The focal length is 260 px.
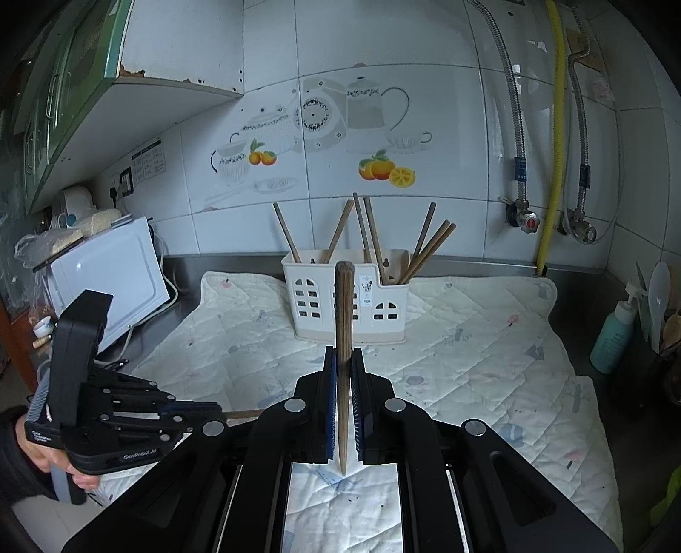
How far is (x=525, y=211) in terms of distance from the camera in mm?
326

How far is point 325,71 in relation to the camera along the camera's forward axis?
13.84 inches

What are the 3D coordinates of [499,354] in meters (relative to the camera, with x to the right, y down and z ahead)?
(0.258, 0.105, 0.356)

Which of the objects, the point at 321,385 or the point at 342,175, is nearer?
the point at 321,385

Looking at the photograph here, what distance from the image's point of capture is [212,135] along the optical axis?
457 millimetres

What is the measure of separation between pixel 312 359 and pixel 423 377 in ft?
0.566

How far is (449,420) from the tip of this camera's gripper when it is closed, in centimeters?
23.0

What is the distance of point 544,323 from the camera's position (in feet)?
1.304

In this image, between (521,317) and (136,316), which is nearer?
(521,317)

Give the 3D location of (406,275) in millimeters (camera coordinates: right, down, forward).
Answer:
(95, -20, 365)

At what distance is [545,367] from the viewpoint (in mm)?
305

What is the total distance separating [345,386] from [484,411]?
26.4 cm

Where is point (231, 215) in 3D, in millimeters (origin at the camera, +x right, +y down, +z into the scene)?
(-244, -167, 538)

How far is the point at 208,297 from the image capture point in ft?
1.945

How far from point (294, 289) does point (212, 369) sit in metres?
0.194

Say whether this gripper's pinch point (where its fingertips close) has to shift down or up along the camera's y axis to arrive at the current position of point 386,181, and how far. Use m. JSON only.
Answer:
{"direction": "up", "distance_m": 0.225}

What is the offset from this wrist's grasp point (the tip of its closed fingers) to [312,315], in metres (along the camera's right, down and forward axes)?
(-0.046, 0.006, 0.293)

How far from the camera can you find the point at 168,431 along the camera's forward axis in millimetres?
143

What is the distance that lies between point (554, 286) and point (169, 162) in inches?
36.16

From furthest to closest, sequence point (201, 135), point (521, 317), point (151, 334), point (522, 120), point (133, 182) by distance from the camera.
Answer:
point (133, 182) → point (151, 334) → point (201, 135) → point (521, 317) → point (522, 120)

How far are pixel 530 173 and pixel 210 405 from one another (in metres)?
0.561

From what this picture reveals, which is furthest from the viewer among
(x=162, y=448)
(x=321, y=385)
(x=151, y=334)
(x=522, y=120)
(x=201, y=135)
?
(x=151, y=334)

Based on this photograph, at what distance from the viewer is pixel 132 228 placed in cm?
47.6

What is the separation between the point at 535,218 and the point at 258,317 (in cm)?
54.0

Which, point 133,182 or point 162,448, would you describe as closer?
point 162,448

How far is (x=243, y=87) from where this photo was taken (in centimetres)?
39.1

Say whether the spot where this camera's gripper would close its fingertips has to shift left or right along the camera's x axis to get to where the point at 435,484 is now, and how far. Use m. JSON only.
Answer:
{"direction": "right", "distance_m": 0.021}
